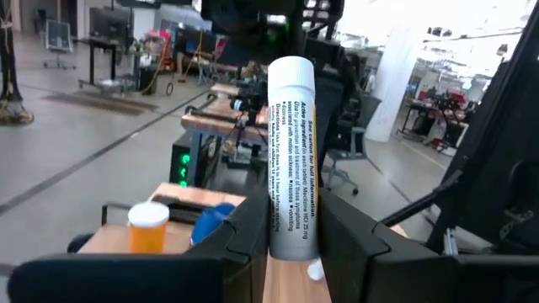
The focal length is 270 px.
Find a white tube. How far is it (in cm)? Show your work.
Pixel: (292, 183)
Endpoints: (291, 56), (294, 260)
Span in pixels = √((294 - 291)² + (260 - 56)²) = 204 px
True span ≈ 7.5 cm
Distance = focal length · true span / span in pixels = 270 · 7.5 / 204 = 9.9 cm
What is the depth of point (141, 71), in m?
5.215
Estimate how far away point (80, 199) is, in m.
2.099
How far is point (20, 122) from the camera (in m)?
3.220
